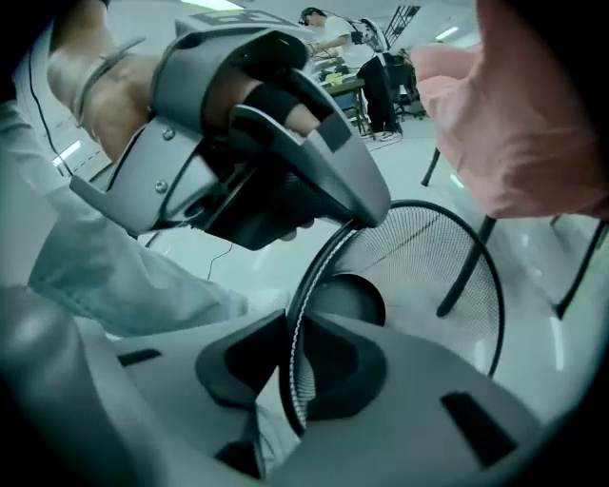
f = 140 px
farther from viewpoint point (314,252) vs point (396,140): Point (396,140)
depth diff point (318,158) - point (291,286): -41.8 cm
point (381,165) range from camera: 80.1 cm
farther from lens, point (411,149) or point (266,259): Point (411,149)
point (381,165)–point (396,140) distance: 65.7 cm
